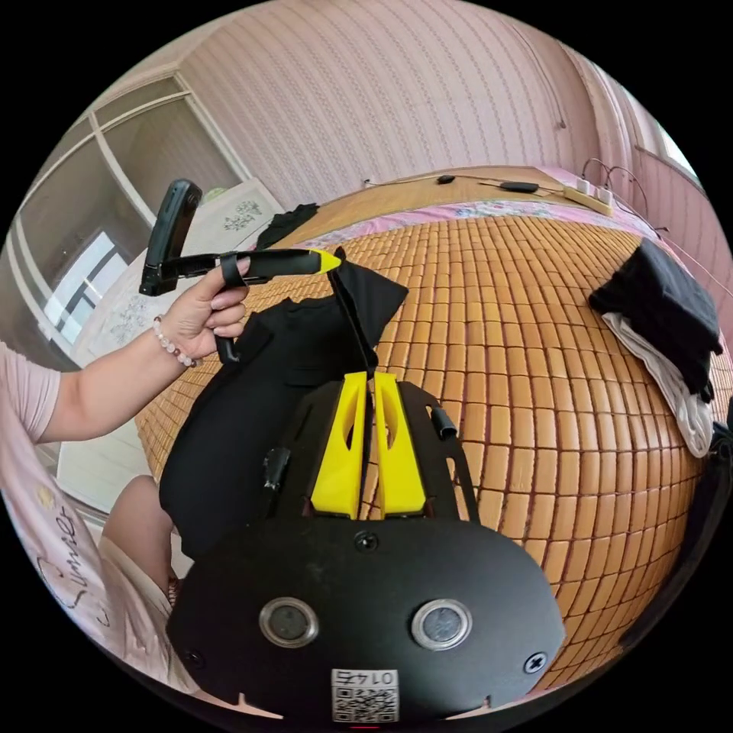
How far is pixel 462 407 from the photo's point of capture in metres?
0.182

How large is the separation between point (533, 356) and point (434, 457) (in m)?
0.185

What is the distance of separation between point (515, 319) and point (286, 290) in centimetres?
49.4

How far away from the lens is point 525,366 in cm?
17.6

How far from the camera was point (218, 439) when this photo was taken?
0.272 meters

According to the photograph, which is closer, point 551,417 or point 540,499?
point 540,499

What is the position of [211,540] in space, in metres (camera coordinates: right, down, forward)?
(-0.201, 0.210, 0.177)

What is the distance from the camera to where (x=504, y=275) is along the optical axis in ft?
0.827

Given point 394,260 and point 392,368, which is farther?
point 394,260

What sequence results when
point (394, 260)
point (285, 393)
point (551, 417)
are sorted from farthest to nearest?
1. point (394, 260)
2. point (285, 393)
3. point (551, 417)

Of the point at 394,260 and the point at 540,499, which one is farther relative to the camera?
the point at 394,260

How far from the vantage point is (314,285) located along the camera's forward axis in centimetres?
43.8

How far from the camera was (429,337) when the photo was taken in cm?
24.5

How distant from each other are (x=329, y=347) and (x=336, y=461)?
0.238 m

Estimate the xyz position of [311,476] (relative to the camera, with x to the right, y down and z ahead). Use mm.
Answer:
(-19, 33, 65)

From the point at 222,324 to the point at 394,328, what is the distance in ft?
0.663

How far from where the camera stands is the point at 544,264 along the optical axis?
232 millimetres

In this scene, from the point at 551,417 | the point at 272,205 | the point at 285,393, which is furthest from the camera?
the point at 272,205

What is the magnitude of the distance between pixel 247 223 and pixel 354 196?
77.4 centimetres

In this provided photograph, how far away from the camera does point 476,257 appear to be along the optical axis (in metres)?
0.295

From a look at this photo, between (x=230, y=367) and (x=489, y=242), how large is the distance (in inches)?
21.89

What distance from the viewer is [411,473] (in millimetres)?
66

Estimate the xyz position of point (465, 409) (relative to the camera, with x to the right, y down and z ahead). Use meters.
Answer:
(0.087, 0.031, 0.179)
